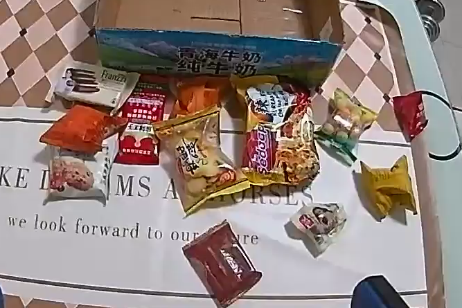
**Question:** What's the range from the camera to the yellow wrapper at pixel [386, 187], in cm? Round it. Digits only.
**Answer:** 54

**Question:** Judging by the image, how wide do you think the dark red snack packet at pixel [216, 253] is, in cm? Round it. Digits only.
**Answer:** 6

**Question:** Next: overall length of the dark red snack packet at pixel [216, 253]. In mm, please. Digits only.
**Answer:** 92

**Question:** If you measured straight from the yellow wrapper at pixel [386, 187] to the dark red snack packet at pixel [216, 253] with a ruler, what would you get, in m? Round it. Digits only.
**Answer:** 0.25

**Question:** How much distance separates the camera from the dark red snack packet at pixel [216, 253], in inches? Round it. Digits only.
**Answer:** 21

